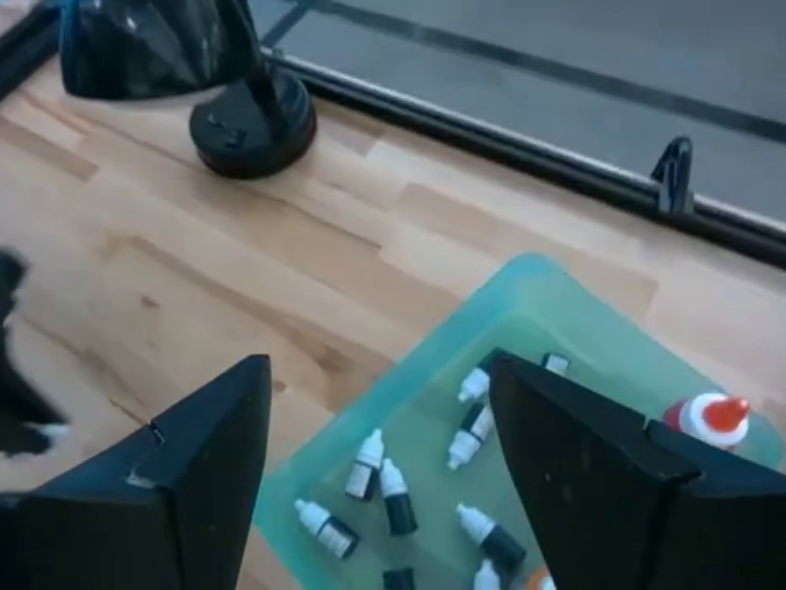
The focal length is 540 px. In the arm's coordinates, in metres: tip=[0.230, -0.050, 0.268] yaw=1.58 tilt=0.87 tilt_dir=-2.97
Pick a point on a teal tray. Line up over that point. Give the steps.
Teal tray: at (534, 317)
Spot straight below the gripper: (441, 521)
Gap right in the picture ≈ 0.084 m
Gap up in the picture ≈ 0.146 m
Picture right, in the arm's axes = (cos(yaw), sin(yaw)) = (cos(1.58), sin(1.58)) = (-0.009, 1.000)
Picture up, in the arm's axes = (-sin(yaw), cos(yaw)) = (-1.000, -0.009)
Move = gap right × picture right + gap up × picture up = 0.084 × (-0.009, 1.000) + 0.146 × (-1.000, -0.009) = (-0.147, 0.083) m
Target = tip + move = (0.230, -0.050) + (-0.147, 0.083) = (0.083, 0.033) m
Length of the move = √((-0.147)² + 0.083²) = 0.169 m
Lined up before the move (within 0.02 m)? 0.169 ≥ 0.02, so no
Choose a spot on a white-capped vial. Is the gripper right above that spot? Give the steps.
White-capped vial: at (334, 535)
Spot straight below the gripper: (441, 521)
Gap right in the picture ≈ -0.070 m
Gap up in the picture ≈ -0.008 m
Picture right, in the arm's axes = (cos(yaw), sin(yaw)) = (cos(1.58), sin(1.58)) = (-0.009, 1.000)
Picture up, in the arm's axes = (-sin(yaw), cos(yaw)) = (-1.000, -0.009)
Move = gap right × picture right + gap up × picture up = -0.070 × (-0.009, 1.000) + (-0.008) × (-1.000, -0.009) = (0.009, -0.070) m
Target = tip + move = (0.230, -0.050) + (0.009, -0.070) = (0.239, -0.120) m
Length of the move = √(0.009² + (-0.070)²) = 0.071 m
Lined up (within 0.02 m)? 0.071 ≥ 0.02, so no
